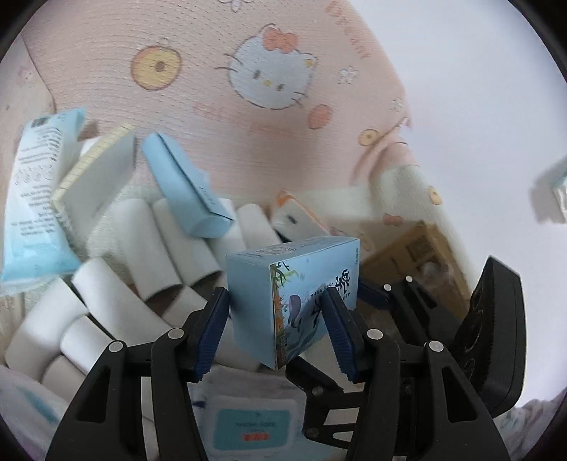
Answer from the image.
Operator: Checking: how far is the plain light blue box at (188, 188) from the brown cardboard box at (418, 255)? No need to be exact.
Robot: 31 cm.
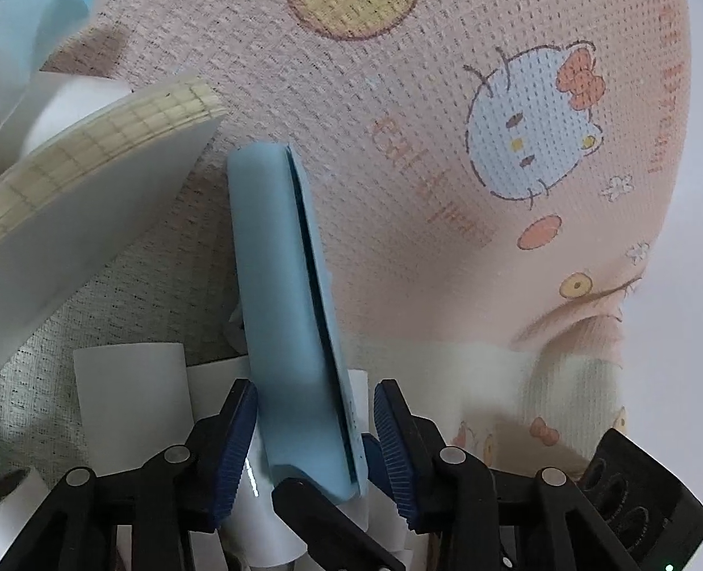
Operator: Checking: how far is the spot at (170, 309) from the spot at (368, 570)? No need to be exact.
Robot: 14 cm.
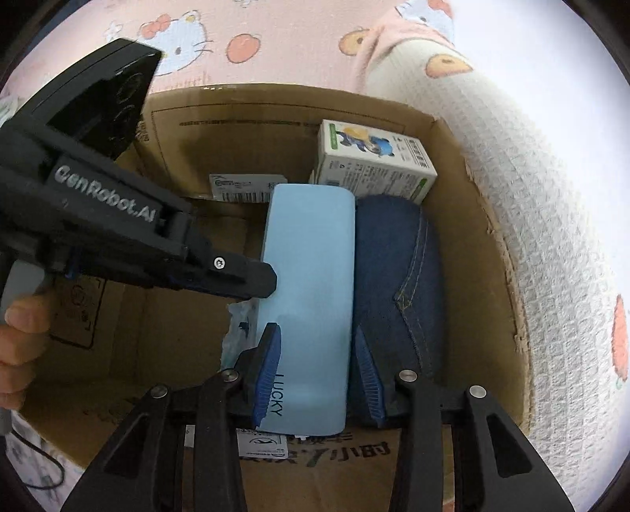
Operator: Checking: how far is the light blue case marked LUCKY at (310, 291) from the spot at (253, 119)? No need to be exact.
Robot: 15 cm.
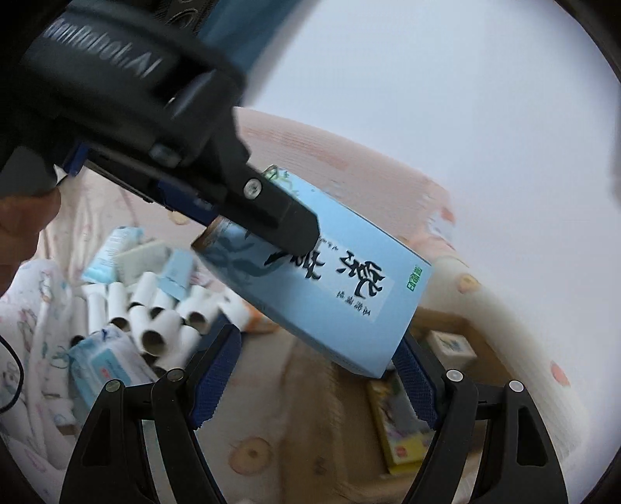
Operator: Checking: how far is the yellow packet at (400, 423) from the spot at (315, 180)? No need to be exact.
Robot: 52 cm.
